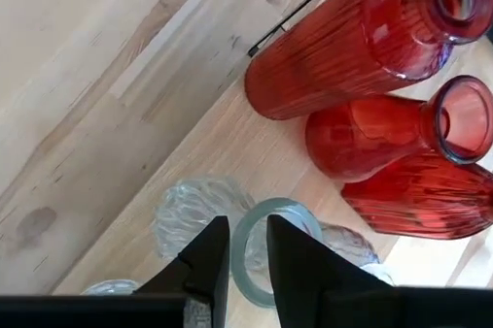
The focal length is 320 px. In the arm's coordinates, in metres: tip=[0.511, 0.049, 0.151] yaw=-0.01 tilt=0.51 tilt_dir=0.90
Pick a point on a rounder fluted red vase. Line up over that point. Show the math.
Rounder fluted red vase: at (434, 199)
Going straight down, the gripper lands at: (171, 203)
Offset right in the picture ~ 0.146 m
Offset up in the picture ~ 0.006 m
Picture right, in the arm's axes = (cos(yaw), sin(yaw)) = (cos(-0.01), sin(-0.01)) = (1.000, -0.010)
Picture up, in the arm's axes = (-sin(yaw), cos(yaw)) = (0.010, 1.000)
Move = offset right * picture right + offset up * picture up = 0.146 * (1.000, -0.010) + 0.006 * (0.010, 1.000) = (0.146, 0.005) m
Goal = tip + move = (0.511, 0.049) + (0.146, 0.005) = (0.657, 0.054) m
Distance to move = sqrt(0.146**2 + 0.005**2) = 0.146 m
Lined up already (within 0.02 m)? 0.146 >= 0.02, so no
